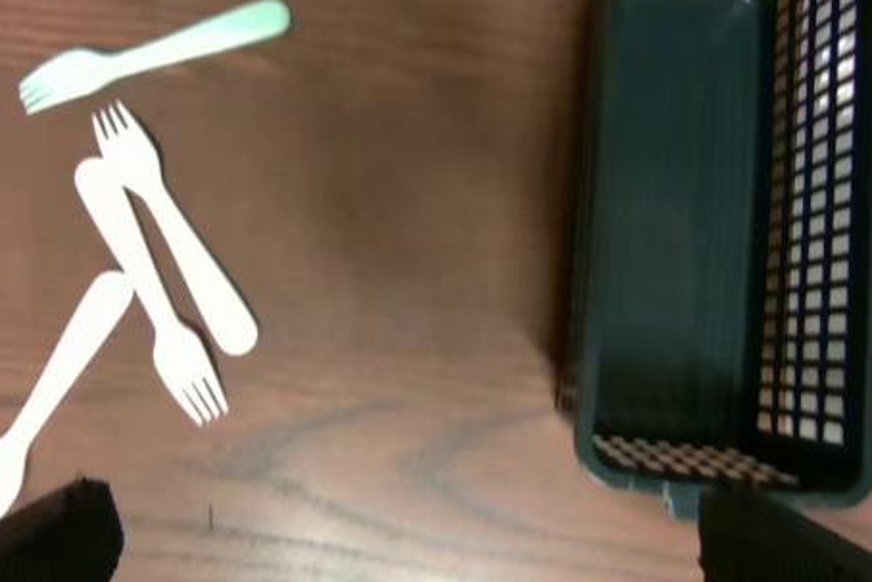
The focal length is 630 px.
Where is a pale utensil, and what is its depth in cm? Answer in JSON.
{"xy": [81, 70], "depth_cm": 35.5}
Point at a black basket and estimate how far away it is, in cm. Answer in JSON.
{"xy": [723, 387], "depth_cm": 34.4}
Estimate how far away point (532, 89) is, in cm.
36.1
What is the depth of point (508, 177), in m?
0.356
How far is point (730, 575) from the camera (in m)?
0.087
